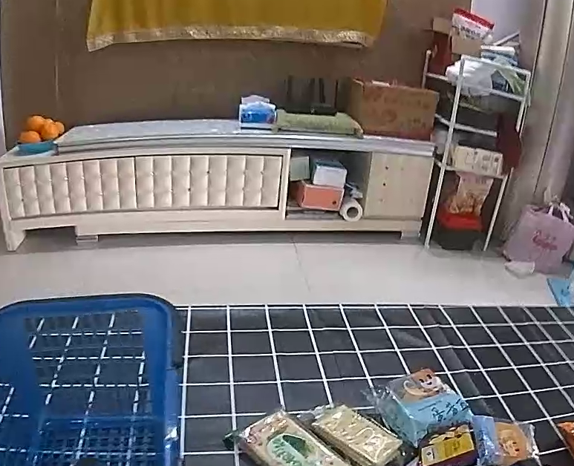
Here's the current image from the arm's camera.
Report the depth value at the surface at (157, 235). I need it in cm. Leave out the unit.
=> 177.1
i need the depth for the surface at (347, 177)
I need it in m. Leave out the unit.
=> 1.840
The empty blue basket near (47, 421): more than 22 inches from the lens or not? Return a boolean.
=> False
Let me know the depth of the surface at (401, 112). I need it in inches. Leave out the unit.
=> 68.1
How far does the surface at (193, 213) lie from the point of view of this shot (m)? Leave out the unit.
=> 1.702
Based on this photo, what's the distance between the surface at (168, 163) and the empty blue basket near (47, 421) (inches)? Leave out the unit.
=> 52.0
